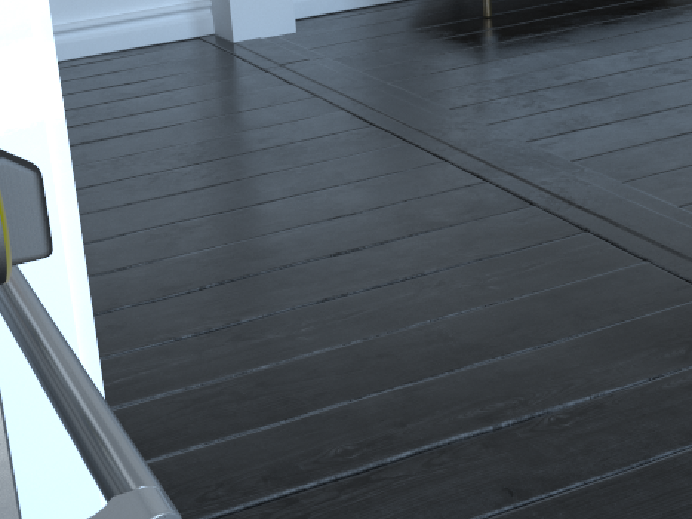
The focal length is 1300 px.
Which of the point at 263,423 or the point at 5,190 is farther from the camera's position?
the point at 263,423

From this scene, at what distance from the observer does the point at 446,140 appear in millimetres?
3042

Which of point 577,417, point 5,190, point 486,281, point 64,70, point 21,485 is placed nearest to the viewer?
point 5,190

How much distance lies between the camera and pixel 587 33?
155 inches

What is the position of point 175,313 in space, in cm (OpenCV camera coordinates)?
(-30, 9, 227)

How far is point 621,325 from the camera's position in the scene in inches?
82.9

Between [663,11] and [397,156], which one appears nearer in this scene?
[397,156]

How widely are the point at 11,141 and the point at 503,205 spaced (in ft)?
5.50

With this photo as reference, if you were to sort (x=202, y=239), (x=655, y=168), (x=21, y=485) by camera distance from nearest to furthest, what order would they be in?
(x=21, y=485)
(x=202, y=239)
(x=655, y=168)

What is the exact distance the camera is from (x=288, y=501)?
1.71 metres

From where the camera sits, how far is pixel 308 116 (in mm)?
3333

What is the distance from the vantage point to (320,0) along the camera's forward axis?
14.6 feet

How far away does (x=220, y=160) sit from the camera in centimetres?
304

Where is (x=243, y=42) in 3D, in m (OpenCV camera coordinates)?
(-0.33, -0.70, 4.16)

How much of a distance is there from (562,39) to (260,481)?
8.06 ft

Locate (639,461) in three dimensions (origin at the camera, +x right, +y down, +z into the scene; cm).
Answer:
(38, 26, 175)

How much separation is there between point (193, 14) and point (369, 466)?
2.79 metres

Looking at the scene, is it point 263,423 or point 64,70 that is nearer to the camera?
point 263,423

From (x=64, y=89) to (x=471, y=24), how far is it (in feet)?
4.33

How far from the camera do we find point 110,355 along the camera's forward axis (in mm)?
2134

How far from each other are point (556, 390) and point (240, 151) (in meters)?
1.37

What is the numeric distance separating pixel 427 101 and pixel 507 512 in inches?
72.9

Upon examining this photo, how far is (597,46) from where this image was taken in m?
3.77
